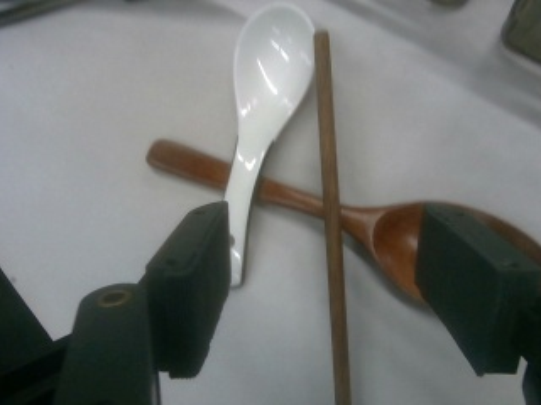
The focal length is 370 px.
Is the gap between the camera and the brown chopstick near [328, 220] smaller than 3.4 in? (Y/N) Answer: N
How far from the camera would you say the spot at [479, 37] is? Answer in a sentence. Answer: The spot at [479, 37] lies at roughly 17 cm from the camera.
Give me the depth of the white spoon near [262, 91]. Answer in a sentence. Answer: The camera is separated from the white spoon near [262, 91] by 18 cm.
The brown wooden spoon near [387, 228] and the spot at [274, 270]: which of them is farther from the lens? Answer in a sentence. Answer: Comparing the brown wooden spoon near [387, 228] with the spot at [274, 270], the object at greater depth is the spot at [274, 270].
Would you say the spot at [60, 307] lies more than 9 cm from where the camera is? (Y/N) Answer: Y
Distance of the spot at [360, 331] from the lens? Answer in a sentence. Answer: Looking through the camera, the spot at [360, 331] is about 15 cm away.
